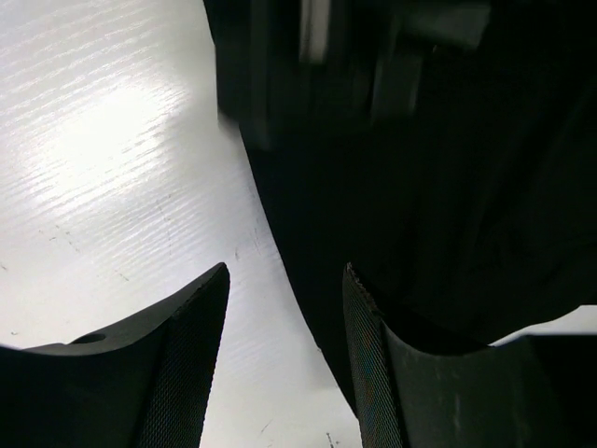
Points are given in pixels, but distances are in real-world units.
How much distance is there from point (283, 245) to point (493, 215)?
154mm

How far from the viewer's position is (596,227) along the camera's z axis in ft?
0.94

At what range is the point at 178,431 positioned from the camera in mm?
86

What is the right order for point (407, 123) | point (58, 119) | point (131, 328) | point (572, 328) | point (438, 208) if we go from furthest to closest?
1. point (572, 328)
2. point (438, 208)
3. point (407, 123)
4. point (58, 119)
5. point (131, 328)

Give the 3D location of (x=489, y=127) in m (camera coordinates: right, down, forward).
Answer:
(0.124, -0.065, 0.236)

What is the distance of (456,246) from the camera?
0.26 m

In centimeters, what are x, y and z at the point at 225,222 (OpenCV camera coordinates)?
(-4.5, -0.3, 22.3)

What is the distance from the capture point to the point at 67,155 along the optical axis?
7.57 inches

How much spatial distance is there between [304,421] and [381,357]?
10.04 inches

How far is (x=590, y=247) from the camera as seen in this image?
0.29 metres

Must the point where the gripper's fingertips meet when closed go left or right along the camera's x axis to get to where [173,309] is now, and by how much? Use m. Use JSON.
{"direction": "left", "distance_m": 0.026}

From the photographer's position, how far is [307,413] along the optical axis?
0.29 m

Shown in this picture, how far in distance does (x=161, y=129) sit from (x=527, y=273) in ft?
0.94

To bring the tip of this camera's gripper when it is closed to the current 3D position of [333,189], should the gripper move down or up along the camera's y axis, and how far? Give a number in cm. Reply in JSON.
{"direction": "up", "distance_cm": 4.0}

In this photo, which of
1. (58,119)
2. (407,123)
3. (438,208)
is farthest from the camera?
(438,208)

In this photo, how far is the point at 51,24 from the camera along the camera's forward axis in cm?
17.2

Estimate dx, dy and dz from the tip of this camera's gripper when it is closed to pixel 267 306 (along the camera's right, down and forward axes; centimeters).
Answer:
(-1.5, 3.7, 10.0)

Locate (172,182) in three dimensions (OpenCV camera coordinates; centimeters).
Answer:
(-7.2, -2.6, 20.9)

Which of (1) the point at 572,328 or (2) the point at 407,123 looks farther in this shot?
(1) the point at 572,328

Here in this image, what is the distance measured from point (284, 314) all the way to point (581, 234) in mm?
243

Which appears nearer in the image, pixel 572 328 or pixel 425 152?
pixel 425 152

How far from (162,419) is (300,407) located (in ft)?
0.78

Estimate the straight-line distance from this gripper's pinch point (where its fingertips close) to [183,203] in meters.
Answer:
0.09

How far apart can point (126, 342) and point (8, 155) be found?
0.569 feet

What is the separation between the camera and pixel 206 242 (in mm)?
225

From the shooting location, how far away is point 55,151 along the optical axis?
19.0 centimetres

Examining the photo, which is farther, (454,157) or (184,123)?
(454,157)
